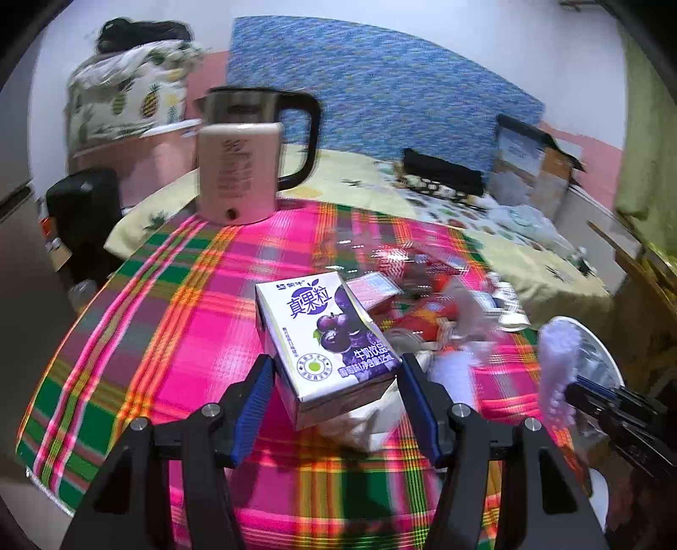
Of point x=224, y=163 and point x=428, y=469, the more distant from the viewpoint is point x=224, y=163.
From the camera, point x=458, y=91 is more distant than point x=210, y=378 by 82.7 cm.
Between point x=355, y=210 and point x=462, y=273, the one more in the foreground is point x=462, y=273.
In this image, the depth of point x=393, y=509 is roughly 12.4 cm.
